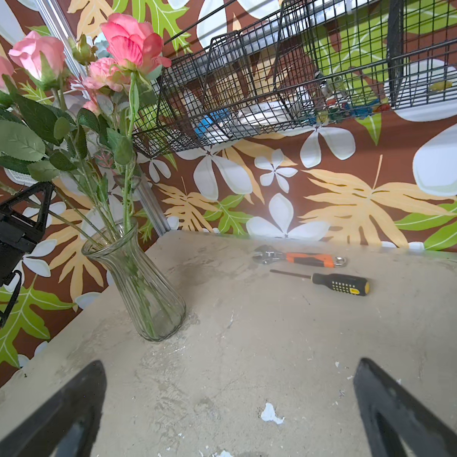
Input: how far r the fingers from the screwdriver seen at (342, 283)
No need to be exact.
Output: 39 centimetres.
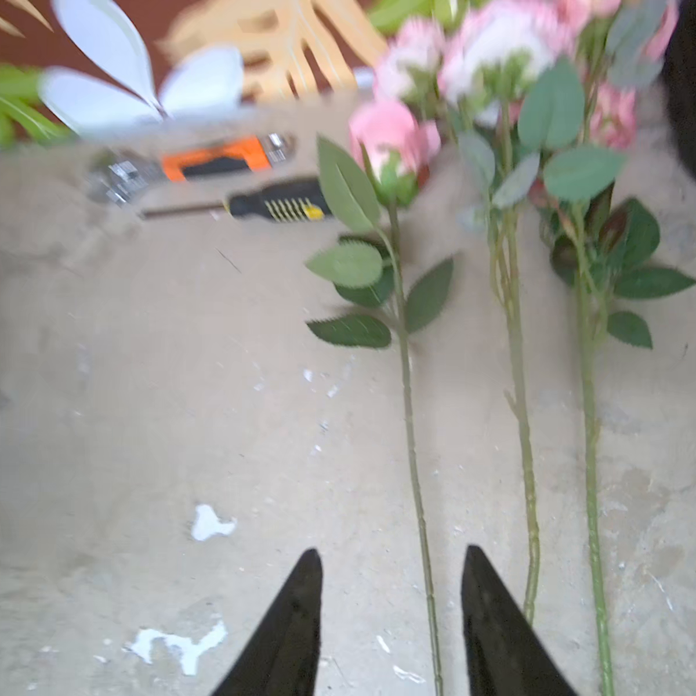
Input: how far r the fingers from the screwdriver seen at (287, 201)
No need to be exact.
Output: 26 centimetres.
